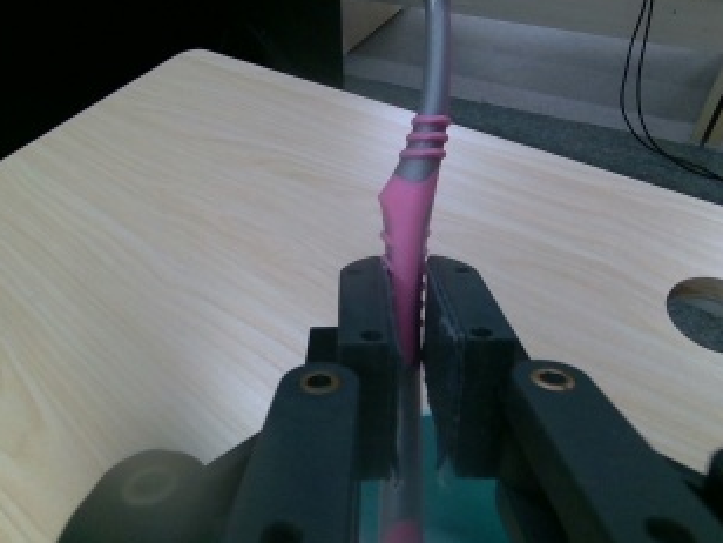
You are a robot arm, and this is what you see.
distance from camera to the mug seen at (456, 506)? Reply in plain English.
Roughly 20.0 cm.
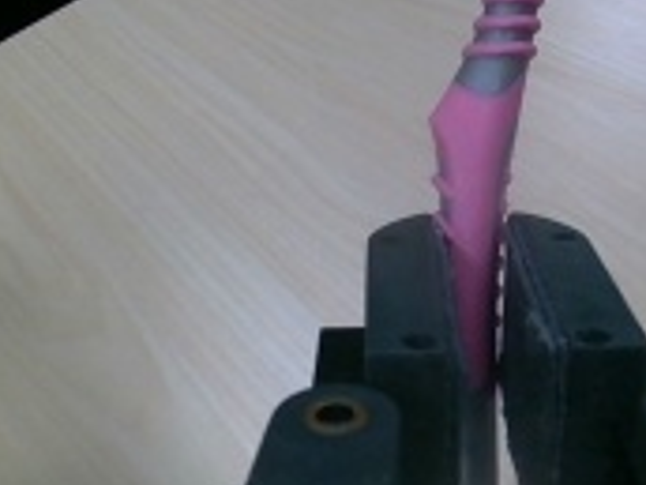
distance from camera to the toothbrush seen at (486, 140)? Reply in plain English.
Roughly 9.4 cm.
